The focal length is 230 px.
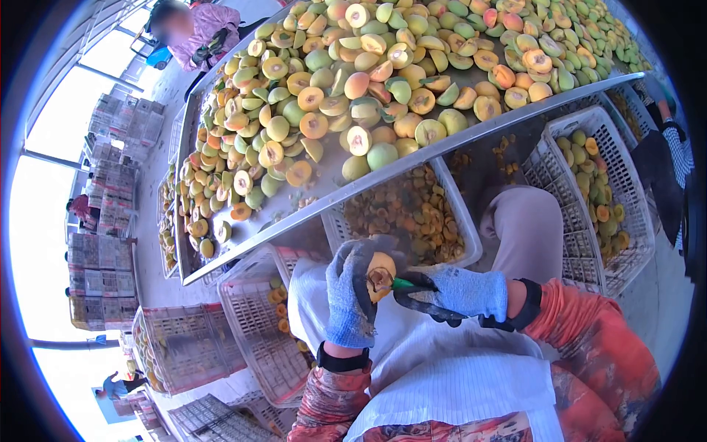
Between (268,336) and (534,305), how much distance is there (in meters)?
0.92

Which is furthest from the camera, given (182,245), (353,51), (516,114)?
(182,245)

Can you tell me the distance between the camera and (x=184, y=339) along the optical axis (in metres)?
0.61

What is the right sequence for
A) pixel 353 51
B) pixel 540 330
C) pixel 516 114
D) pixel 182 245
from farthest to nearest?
pixel 182 245 > pixel 353 51 > pixel 516 114 > pixel 540 330

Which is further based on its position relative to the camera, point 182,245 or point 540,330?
point 182,245

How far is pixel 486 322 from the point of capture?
250 mm

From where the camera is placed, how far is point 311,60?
421mm

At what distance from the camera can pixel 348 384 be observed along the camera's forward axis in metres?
0.24

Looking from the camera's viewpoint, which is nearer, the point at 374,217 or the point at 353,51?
the point at 353,51

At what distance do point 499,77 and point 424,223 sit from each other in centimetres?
44.8

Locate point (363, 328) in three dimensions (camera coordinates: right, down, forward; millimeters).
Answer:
(9, 116, 242)

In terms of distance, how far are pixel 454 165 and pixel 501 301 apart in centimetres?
68.1

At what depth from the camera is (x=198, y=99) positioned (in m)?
0.88

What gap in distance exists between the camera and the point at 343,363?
0.778 ft

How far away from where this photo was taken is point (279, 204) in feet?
1.74

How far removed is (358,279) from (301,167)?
0.34 m

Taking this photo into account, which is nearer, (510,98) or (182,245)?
(510,98)

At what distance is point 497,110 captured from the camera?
34.2 centimetres

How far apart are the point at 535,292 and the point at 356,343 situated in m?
0.22

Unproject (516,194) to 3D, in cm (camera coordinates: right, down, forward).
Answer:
(30.3, -6.0, 34.7)

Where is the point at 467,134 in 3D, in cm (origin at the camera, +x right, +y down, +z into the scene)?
(19.9, -16.4, 34.3)

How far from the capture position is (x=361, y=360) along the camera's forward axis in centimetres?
25.9

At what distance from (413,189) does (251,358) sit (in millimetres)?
820
